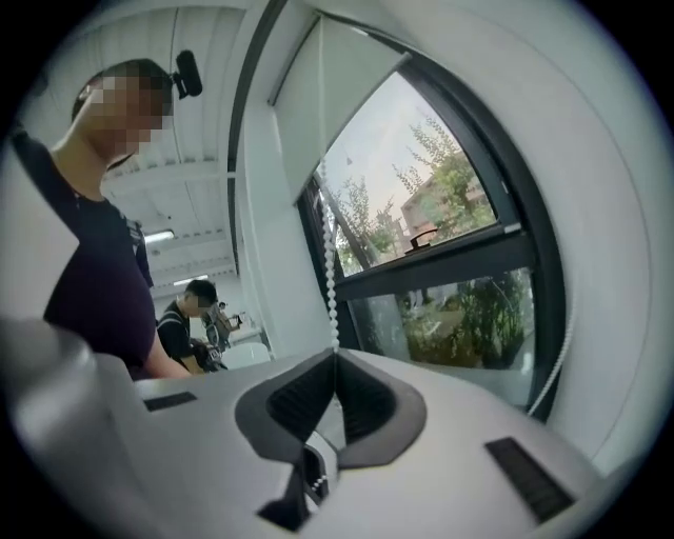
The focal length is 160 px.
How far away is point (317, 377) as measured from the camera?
0.273ft

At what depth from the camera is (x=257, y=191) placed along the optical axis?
680 millimetres

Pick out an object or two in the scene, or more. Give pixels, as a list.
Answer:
- blind [353, 96]

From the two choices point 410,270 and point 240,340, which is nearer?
point 410,270

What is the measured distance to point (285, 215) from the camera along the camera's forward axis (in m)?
0.740

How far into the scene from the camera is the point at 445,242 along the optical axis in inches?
12.68

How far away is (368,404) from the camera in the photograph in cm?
7.1

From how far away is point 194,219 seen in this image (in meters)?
2.112

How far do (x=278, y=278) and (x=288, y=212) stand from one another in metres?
0.341

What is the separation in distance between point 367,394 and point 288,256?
69.6cm

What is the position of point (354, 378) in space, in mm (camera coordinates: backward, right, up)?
(-83, 9, -63)

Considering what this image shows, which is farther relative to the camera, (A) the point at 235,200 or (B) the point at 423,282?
(A) the point at 235,200

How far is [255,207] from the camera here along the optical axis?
0.662 m

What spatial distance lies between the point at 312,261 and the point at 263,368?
708mm

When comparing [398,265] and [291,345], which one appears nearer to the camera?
[398,265]

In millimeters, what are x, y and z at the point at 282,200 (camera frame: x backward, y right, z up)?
(-746, -288, 364)

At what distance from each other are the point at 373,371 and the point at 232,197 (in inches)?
103.96

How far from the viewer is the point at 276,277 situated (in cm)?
66.0
